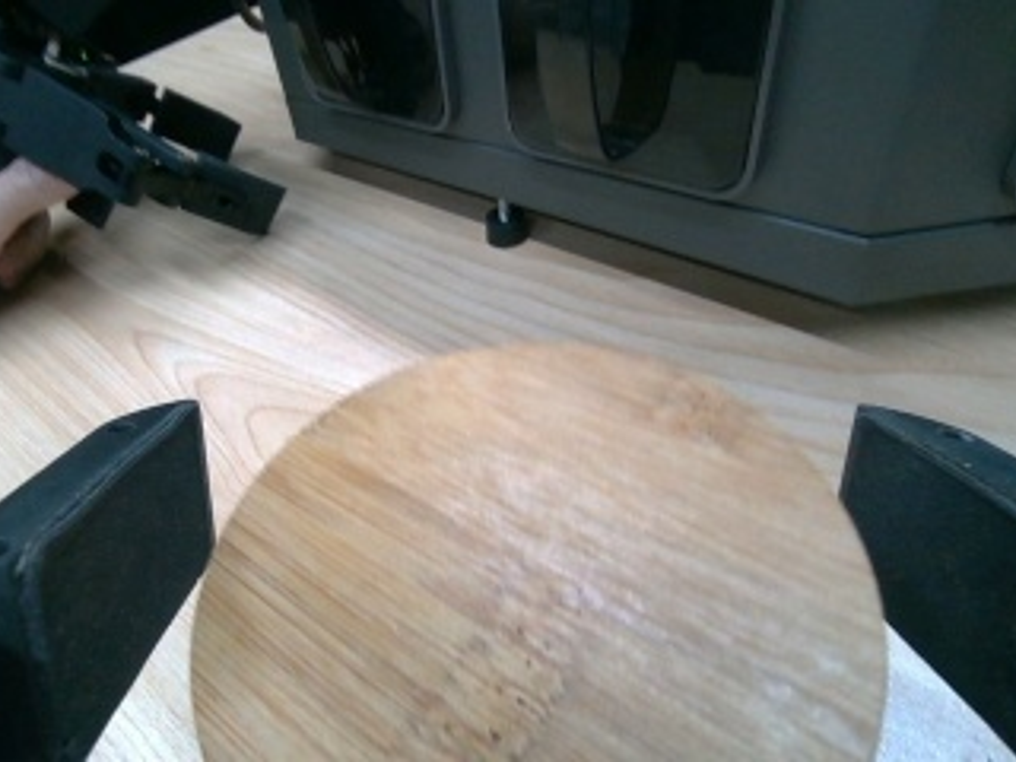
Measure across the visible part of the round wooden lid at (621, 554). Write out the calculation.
Real size ≈ 6.7 cm
Endpoints: (217, 554), (862, 554)
Apparent size = 862 - 217 = 645 px
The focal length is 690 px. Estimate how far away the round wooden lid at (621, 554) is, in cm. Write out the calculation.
Depth = focal length × real size / apparent size = 690 × 6.7 / 645 = 7.2 cm
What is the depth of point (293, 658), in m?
0.072
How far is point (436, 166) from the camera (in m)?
0.270
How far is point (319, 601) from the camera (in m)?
0.076
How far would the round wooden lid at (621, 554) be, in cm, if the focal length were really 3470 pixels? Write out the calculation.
Depth = focal length × real size / apparent size = 3470 × 6.7 / 645 = 36.0 cm
